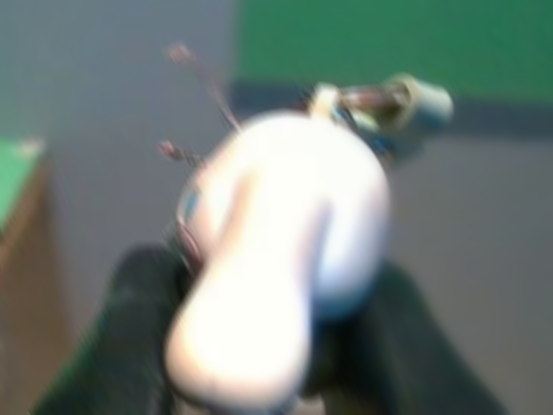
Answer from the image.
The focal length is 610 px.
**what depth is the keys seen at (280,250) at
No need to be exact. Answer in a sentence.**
In camera coordinates, the keys seen at (280,250) have a depth of 7 centimeters.

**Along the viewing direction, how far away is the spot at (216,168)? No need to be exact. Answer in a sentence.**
Relative to the camera, the spot at (216,168) sits at a depth of 8 centimeters.

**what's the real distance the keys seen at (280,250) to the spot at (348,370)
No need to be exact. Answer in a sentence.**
The real-world distance between the keys seen at (280,250) and the spot at (348,370) is approximately 2 centimeters.

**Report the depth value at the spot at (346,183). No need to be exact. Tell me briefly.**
The spot at (346,183) is at a depth of 8 centimeters.

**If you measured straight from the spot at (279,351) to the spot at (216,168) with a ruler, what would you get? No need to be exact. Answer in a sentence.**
The distance separating the spot at (279,351) and the spot at (216,168) is roughly 3 centimeters.

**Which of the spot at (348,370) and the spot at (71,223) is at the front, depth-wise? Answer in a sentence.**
The nearer to the camera, of the spot at (348,370) and the spot at (71,223), is the spot at (348,370).

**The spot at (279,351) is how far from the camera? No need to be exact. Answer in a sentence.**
The spot at (279,351) lies at roughly 7 centimeters from the camera.

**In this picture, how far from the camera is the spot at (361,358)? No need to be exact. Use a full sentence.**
The distance from the camera to the spot at (361,358) comes out to 8 centimeters.

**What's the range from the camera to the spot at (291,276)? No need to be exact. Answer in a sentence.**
The photo places the spot at (291,276) at a depth of 7 centimeters.

